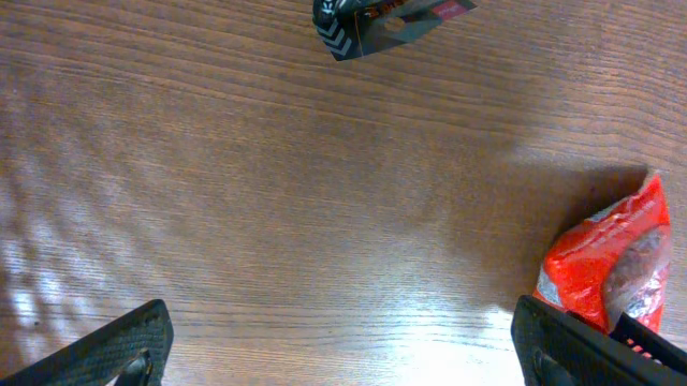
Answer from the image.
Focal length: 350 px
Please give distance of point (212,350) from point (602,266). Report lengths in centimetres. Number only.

26.9

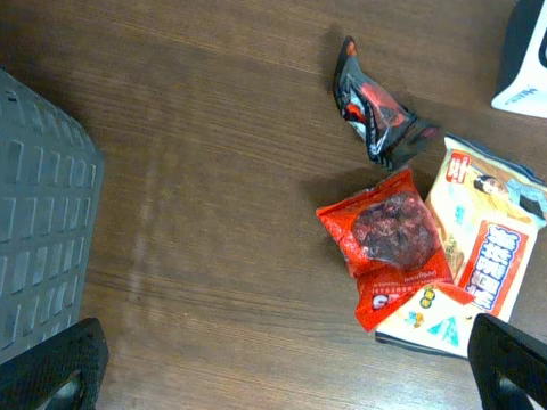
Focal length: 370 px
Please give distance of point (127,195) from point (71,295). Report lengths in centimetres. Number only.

11.0

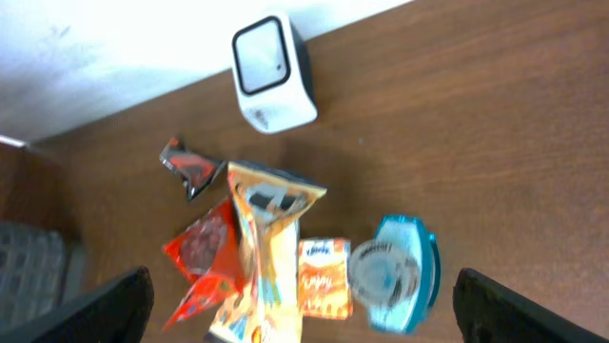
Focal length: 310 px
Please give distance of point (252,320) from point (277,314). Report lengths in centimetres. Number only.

2.8

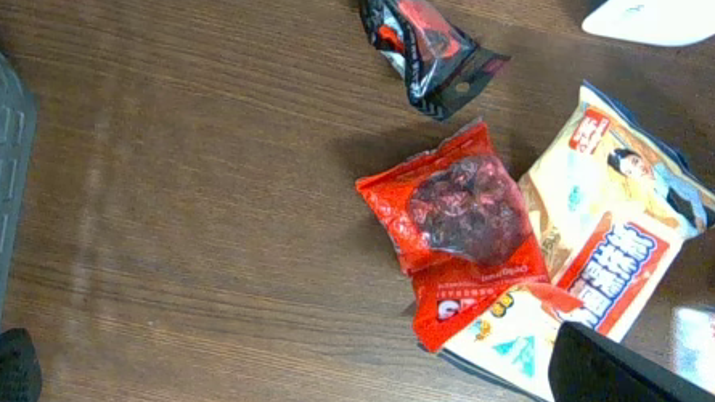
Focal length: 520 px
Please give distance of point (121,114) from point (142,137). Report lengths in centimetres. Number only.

2.3

